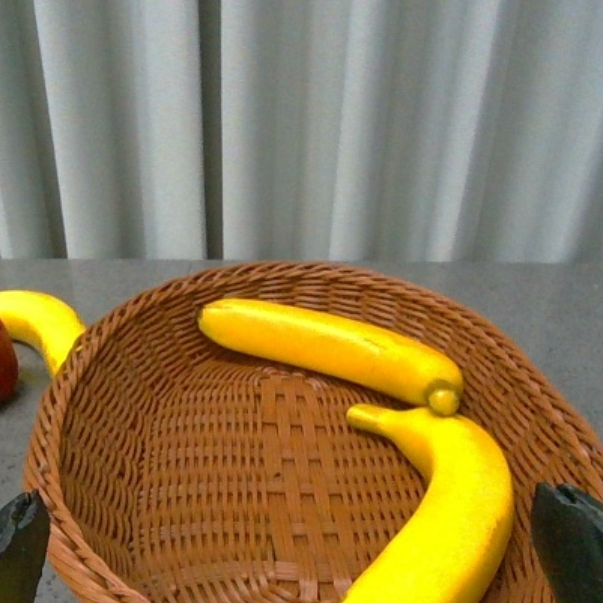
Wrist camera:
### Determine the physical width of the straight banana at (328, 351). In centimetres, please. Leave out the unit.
3.9

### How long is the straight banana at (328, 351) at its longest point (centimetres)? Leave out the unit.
17.5

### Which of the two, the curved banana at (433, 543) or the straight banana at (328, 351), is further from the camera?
straight banana

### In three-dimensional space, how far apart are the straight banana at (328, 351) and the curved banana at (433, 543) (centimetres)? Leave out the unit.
17.2

